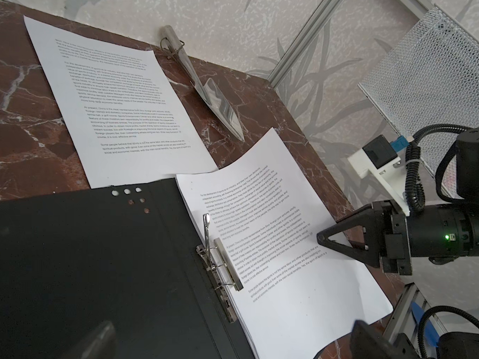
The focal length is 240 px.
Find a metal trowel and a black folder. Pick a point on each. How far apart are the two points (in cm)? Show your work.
Metal trowel: pixel (209, 92), depth ~ 52.0 cm
Black folder: pixel (14, 274), depth ~ 20.5 cm
Offset across the image ~ 31.5 cm
Depth offset = 52.0 - 20.5 = 31.5 cm
Total distance = sqrt(offset across the image**2 + depth offset**2) = sqrt(31.5**2 + 31.5**2) = 44.5 cm
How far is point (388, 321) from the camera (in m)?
0.49
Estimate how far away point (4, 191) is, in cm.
23.2
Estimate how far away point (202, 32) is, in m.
0.58
